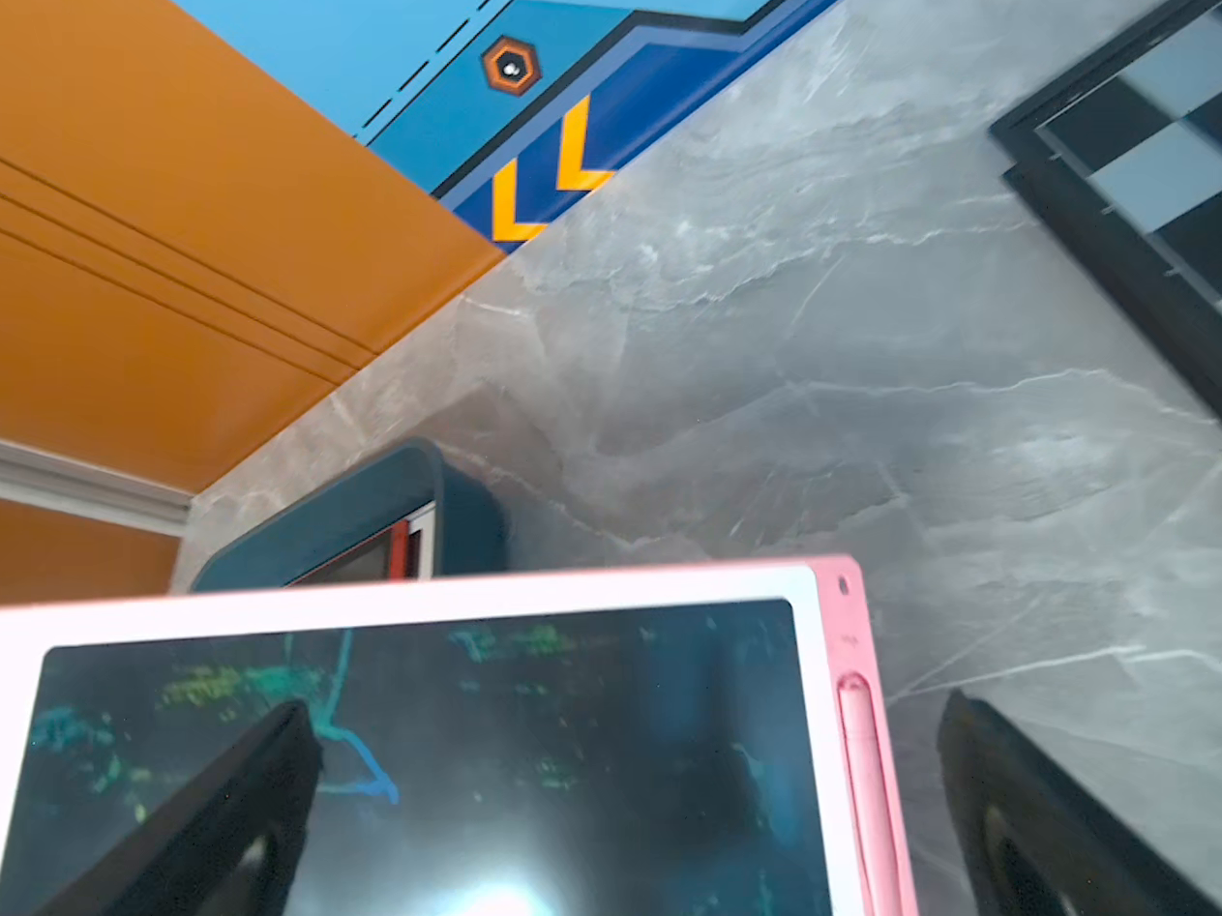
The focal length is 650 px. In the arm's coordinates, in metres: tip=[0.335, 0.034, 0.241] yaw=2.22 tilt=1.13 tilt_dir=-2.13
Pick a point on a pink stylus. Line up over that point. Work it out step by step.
Pink stylus: pixel (853, 690)
Going straight down, the gripper lands at: (988, 771)
Gap right in the image ≈ -0.010 m
Gap up in the image ≈ 0.018 m
Image right, in the arm's axes = (cos(yaw), sin(yaw)) = (cos(2.22), sin(2.22)) = (-0.605, 0.797)
Image up, in the arm's axes = (-sin(yaw), cos(yaw)) = (-0.797, -0.605)
Move = gap right × image right + gap up × image up = -0.010 × (-0.605, 0.797) + 0.018 × (-0.797, -0.605) = (-0.008, -0.019) m
Target = tip + move = (0.335, 0.034) + (-0.008, -0.019) = (0.327, 0.015) m
Length of the move = √((-0.008)² + (-0.019)²) = 0.021 m
Lined up before the move (within 0.02 m)? 0.021 ≥ 0.02, so no
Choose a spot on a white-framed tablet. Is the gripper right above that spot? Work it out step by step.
White-framed tablet: pixel (582, 743)
Going straight down, the gripper lands at: (988, 771)
Gap right in the image ≈ -0.077 m
Gap up in the image ≈ 0.004 m
Image right, in the arm's axes = (cos(yaw), sin(yaw)) = (cos(2.22), sin(2.22)) = (-0.605, 0.797)
Image up, in the arm's axes = (-sin(yaw), cos(yaw)) = (-0.797, -0.605)
Move = gap right × image right + gap up × image up = -0.077 × (-0.605, 0.797) + 0.004 × (-0.797, -0.605) = (0.043, -0.064) m
Target = tip + move = (0.335, 0.034) + (0.043, -0.064) = (0.378, -0.030) m
Length of the move = √(0.043² + (-0.064)²) = 0.077 m
Lined up (within 0.02 m)? 0.077 ≥ 0.02, so no
